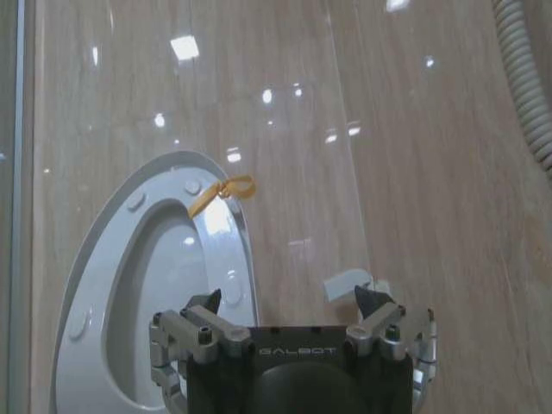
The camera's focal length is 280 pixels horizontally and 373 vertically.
1. Estimate the distance from the camera to point (172, 281). Use centimetres.
59.7
2. Estimate the distance from the camera to point (515, 46). Use centimetres.
21.2
3. Estimate the distance from the camera to point (128, 349). Use centimetres.
55.7
4. Estimate the distance from the camera to point (273, 178). Use centimetres.
91.6
5. Estimate the distance from the camera to point (34, 344). Use centimetres.
81.0
6. Estimate the distance from the camera to point (135, 172). Use centimetres.
67.8
7. Please report the distance between the lens and point (85, 395). Use centimetres.
48.6
8. Give the 3D distance separating point (128, 349) and point (273, 178). Use centimetres.
54.4
